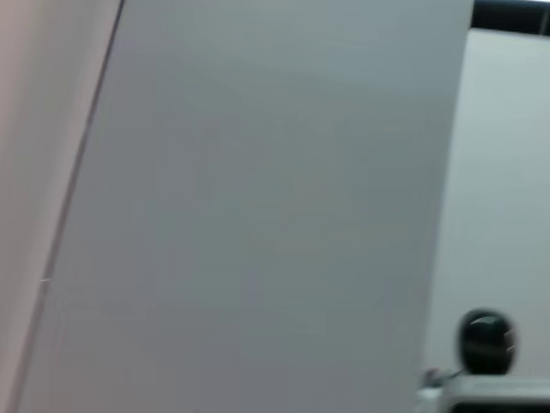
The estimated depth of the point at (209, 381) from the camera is 79.1 cm.
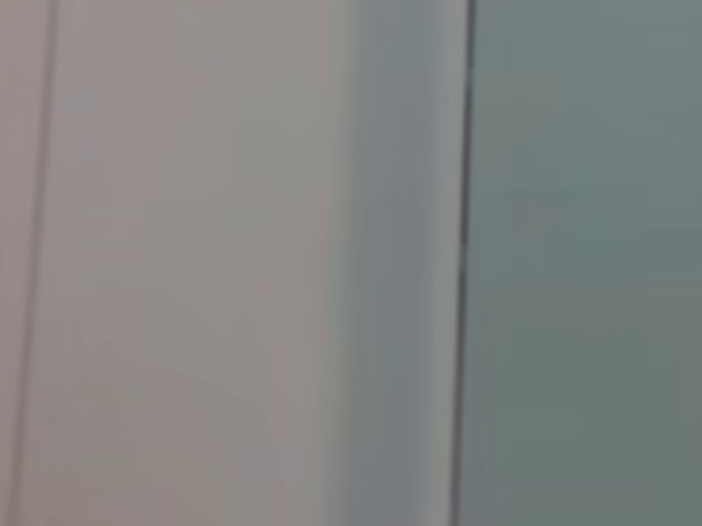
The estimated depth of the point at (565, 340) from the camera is 89.5 cm.
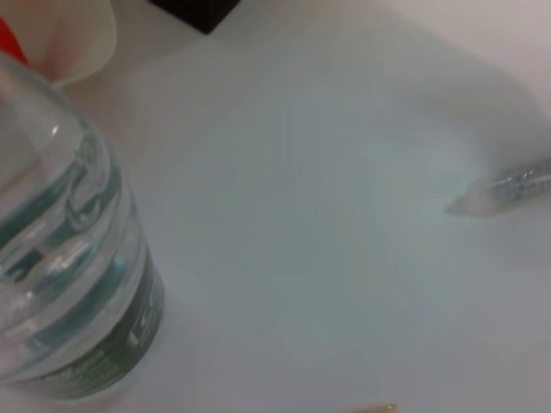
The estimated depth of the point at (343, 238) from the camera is 22.7 cm.
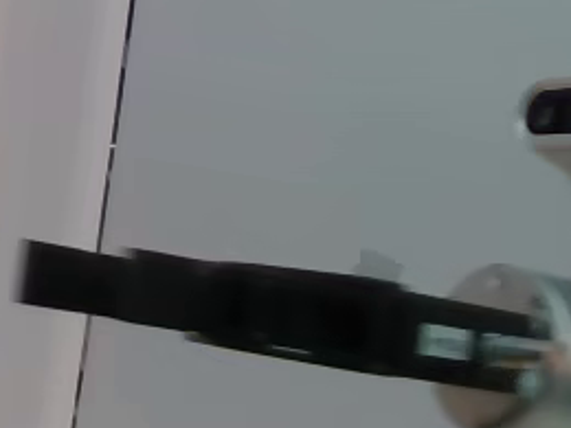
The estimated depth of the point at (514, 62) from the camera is 83.0 cm.
